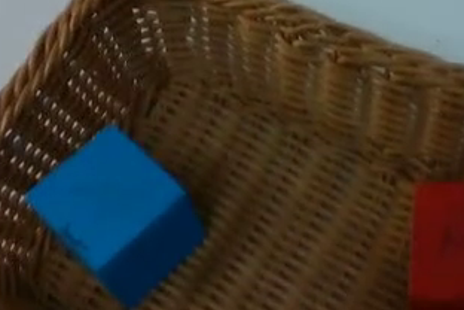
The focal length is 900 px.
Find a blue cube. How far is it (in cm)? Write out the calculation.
Location: (121, 213)
Edges: (68, 159), (173, 268)
Apparent span = sqrt((173 - 68)^2 + (268 - 159)^2) = 151 px
Physical span ≈ 6.7 cm
Distance = focal length * physical span / apparent span = 900 * 6.7 / 151 = 39.9 cm
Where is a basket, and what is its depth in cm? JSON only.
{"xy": [299, 127], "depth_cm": 43.9}
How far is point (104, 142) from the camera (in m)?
0.388
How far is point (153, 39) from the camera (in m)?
0.444
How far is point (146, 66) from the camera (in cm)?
45.0
